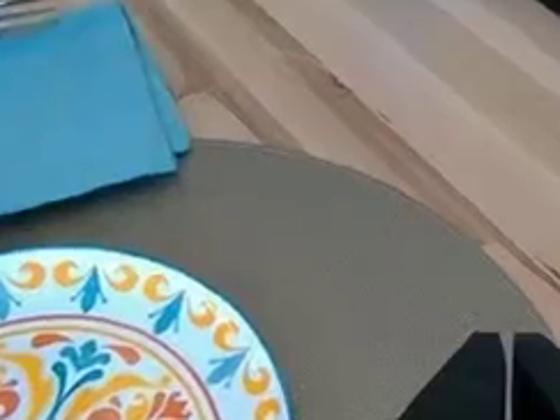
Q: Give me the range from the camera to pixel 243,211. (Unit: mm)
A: 362 mm
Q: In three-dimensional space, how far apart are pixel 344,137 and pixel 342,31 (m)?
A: 0.09 m
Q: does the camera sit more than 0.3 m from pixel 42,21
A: Yep
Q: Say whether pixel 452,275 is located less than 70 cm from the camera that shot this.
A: Yep
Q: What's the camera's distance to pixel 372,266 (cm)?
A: 33 cm
